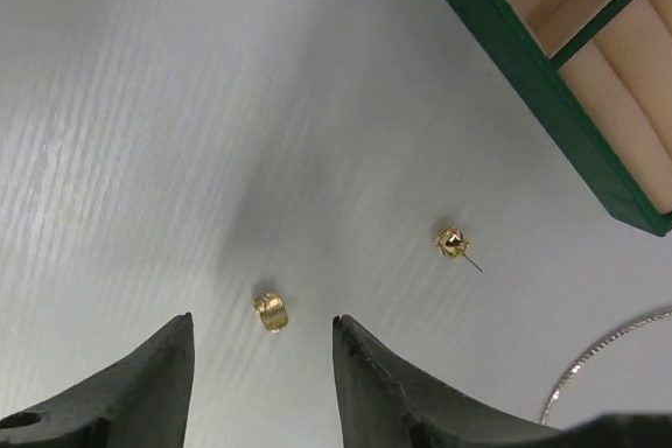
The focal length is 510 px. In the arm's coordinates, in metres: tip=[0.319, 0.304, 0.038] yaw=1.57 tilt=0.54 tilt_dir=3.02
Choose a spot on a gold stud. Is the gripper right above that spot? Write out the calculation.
Gold stud: at (267, 303)
Where the gripper would land: (256, 287)
Gap right in the picture ≈ 0.003 m
Gap up in the picture ≈ -0.005 m
Picture right, in the arm's axes = (cos(yaw), sin(yaw)) = (cos(1.57), sin(1.57)) = (0.001, 1.000)
Picture up, in the arm's axes = (-sin(yaw), cos(yaw)) = (-1.000, 0.001)
Move = gap right * picture right + gap up * picture up = 0.003 * (0.001, 1.000) + (-0.005) * (-1.000, 0.001) = (0.005, 0.003) m
Target = tip + move = (0.319, 0.304) + (0.005, 0.003) = (0.324, 0.307) m
Length of the move = sqrt(0.005^2 + 0.003^2) = 0.006 m
Lined up (within 0.02 m)? 0.006 < 0.02, so yes
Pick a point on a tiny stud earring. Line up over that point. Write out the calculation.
Tiny stud earring: at (453, 242)
Where the gripper would land: (256, 287)
Gap right in the picture ≈ 0.066 m
Gap up in the picture ≈ 0.017 m
Picture right, in the arm's axes = (cos(yaw), sin(yaw)) = (cos(1.57), sin(1.57)) = (0.001, 1.000)
Picture up, in the arm's axes = (-sin(yaw), cos(yaw)) = (-1.000, 0.001)
Move = gap right * picture right + gap up * picture up = 0.066 * (0.001, 1.000) + 0.017 * (-1.000, 0.001) = (-0.017, 0.066) m
Target = tip + move = (0.319, 0.304) + (-0.017, 0.066) = (0.302, 0.370) m
Length of the move = sqrt((-0.017)^2 + 0.066^2) = 0.068 m
Lined up already (within 0.02 m)? 0.068 >= 0.02, so no
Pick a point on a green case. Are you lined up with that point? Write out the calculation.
Green case: at (484, 9)
Where the gripper would land: (256, 287)
Gap right in the picture ≈ 0.060 m
Gap up in the picture ≈ 0.086 m
Picture right, in the arm's axes = (cos(yaw), sin(yaw)) = (cos(1.57), sin(1.57)) = (0.001, 1.000)
Picture up, in the arm's axes = (-sin(yaw), cos(yaw)) = (-1.000, 0.001)
Move = gap right * picture right + gap up * picture up = 0.060 * (0.001, 1.000) + 0.086 * (-1.000, 0.001) = (-0.086, 0.060) m
Target = tip + move = (0.319, 0.304) + (-0.086, 0.060) = (0.233, 0.364) m
Length of the move = sqrt((-0.086)^2 + 0.060^2) = 0.105 m
Lined up (within 0.02 m)? 0.105 >= 0.02, so no
